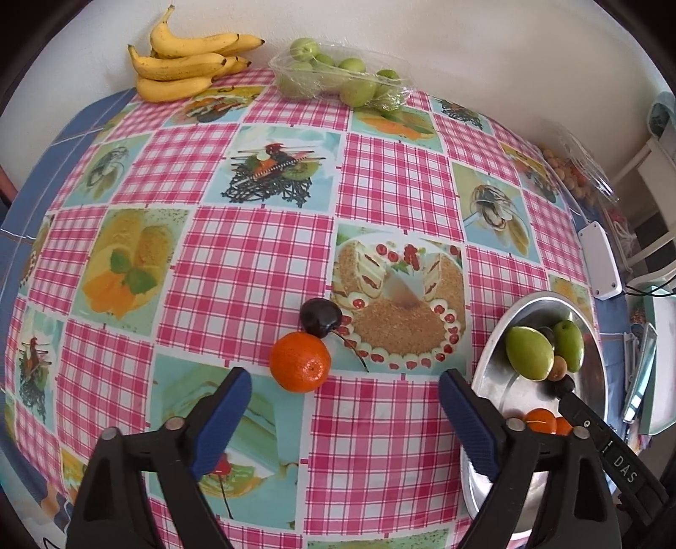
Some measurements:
Any idea how far the checked tablecloth @ <253, 262> is from the surface at <328, 436>?
(1) 245 millimetres (2) 133 millimetres
-> (2)
Report the depth value at the checked tablecloth @ <253, 262>.
(1) 184 millimetres (2) 128 millimetres (3) 62 millimetres (4) 89 millimetres
-> (1)
Distance, the surface at <391, 499> to the surface at <435, 376>?
(1) 99 millimetres (2) 65 millimetres
-> (1)
The surface at <460, 253> — depth?
(1) 214 millimetres (2) 115 millimetres
-> (1)
What's the z-distance of the surface at <391, 499> from the camera?
(1) 141 millimetres (2) 78 millimetres
-> (1)
Depth to the surface at <431, 504>, please.
(1) 640 millimetres (2) 301 millimetres (3) 1362 millimetres (4) 142 millimetres
-> (4)
Say the depth of the surface at <328, 436>.
(1) 153 millimetres (2) 76 millimetres (3) 305 millimetres (4) 609 millimetres
-> (1)
